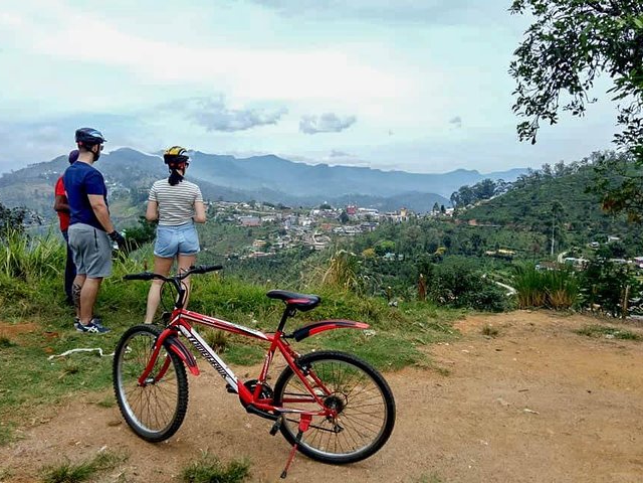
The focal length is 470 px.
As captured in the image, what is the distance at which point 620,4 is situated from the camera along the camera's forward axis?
599cm

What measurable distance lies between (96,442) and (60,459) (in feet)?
0.79

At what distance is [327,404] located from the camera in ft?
9.34

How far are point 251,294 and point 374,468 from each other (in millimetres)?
3896

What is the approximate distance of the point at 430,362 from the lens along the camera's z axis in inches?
192

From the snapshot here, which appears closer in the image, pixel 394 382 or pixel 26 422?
pixel 26 422

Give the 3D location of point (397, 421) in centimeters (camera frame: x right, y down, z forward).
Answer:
(57, 134, 350)

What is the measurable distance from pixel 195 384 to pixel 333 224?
24.5m

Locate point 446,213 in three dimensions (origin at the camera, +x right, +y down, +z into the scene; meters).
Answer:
(9.24, -2.04, 34.70)

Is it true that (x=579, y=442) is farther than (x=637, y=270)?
No

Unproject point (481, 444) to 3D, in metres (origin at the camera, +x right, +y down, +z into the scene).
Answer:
(1.10, 1.39, 3.24)

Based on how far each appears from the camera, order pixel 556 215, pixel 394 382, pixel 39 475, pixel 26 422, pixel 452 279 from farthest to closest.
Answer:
pixel 556 215, pixel 452 279, pixel 394 382, pixel 26 422, pixel 39 475

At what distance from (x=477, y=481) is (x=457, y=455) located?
0.91ft

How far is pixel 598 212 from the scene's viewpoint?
22.0 meters

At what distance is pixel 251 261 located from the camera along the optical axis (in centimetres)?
1680

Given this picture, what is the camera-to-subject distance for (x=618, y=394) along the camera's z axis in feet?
14.1

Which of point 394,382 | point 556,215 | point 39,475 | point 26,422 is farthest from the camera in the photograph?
point 556,215

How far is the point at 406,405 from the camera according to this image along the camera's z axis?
3.82m

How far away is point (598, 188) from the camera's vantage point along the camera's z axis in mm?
6905

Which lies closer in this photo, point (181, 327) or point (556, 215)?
point (181, 327)

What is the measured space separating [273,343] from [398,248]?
58.9 feet

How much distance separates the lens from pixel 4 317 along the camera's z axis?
17.9 ft

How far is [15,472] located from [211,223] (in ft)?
113
